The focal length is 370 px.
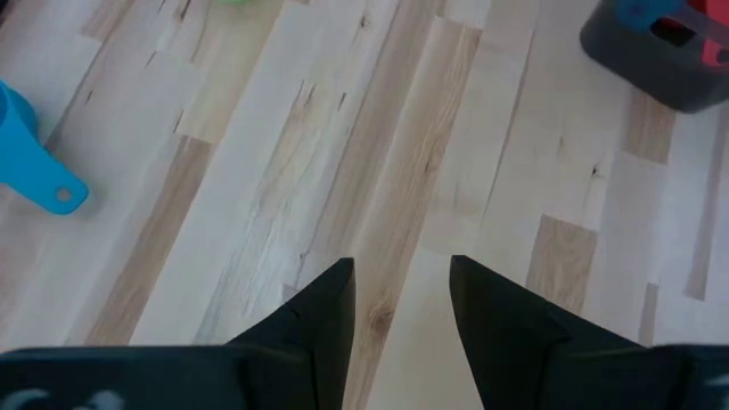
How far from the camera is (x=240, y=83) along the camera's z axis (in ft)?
1.012

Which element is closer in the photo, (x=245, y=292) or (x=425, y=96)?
(x=245, y=292)

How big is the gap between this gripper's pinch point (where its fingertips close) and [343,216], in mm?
179

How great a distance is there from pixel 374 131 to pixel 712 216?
0.917 ft

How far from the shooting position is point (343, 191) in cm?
29.0

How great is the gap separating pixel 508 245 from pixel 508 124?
0.101 m

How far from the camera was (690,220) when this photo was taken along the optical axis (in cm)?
29.1

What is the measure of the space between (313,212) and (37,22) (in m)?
0.296

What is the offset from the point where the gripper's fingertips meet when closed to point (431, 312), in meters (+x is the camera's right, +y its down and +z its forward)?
(0.036, 0.057, 0.163)

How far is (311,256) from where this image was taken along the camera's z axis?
10.99 inches

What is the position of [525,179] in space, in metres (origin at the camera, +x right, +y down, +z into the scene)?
(0.127, -0.024, 0.296)

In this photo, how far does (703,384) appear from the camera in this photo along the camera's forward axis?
0.117 feet

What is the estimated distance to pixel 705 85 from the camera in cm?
28.1

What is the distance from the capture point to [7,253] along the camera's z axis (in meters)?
0.275

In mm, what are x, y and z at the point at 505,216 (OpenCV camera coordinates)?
(108, 6, 289)

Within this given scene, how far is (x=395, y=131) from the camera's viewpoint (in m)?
0.302

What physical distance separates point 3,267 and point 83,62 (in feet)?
0.573

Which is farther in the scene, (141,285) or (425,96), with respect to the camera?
(425,96)

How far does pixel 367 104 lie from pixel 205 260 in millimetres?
177

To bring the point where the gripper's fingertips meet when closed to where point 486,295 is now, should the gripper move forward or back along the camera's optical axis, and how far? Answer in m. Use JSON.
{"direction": "back", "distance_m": 0.030}

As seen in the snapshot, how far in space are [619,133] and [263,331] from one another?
0.343 meters

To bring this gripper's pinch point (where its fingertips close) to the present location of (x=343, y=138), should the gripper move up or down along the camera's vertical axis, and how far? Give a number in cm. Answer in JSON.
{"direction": "up", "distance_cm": 7.6}

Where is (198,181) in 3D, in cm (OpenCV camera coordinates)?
(-13.3, -2.2, 29.0)

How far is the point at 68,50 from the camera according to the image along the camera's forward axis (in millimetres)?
312

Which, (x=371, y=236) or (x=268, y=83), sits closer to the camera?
(x=371, y=236)
